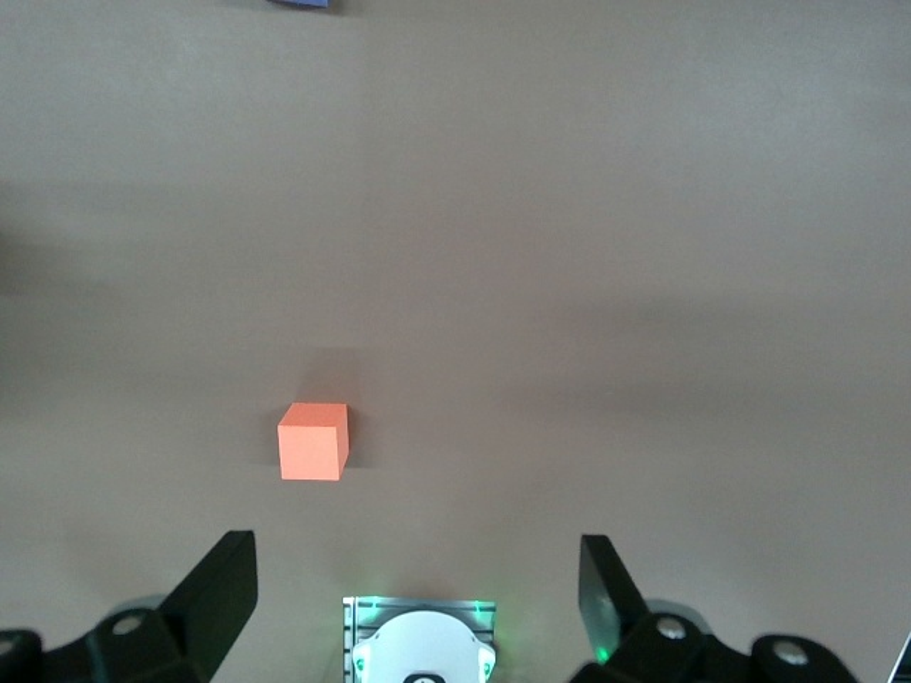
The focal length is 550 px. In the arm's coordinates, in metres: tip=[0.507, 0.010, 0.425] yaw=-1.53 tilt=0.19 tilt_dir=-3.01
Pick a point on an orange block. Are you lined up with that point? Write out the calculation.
Orange block: pixel (311, 427)
Going straight down, the gripper lands at: (437, 278)
Offset right in the picture ~ -0.132 m
Offset up in the picture ~ -0.142 m
Picture right, in the arm's axes = (cos(yaw), sin(yaw)) = (cos(-1.53), sin(-1.53)) = (0.041, -0.999)
Picture up, in the arm's axes = (-sin(yaw), cos(yaw)) = (0.999, 0.041)
Move = offset right * picture right + offset up * picture up = -0.132 * (0.041, -0.999) + (-0.142) * (0.999, 0.041) = (-0.147, 0.126) m
Goal = tip + move = (0.507, 0.010) + (-0.147, 0.126) = (0.360, 0.136) m
Length of the move = sqrt((-0.147)**2 + 0.126**2) = 0.194 m
Lined up (within 0.02 m)? 0.194 >= 0.02, so no
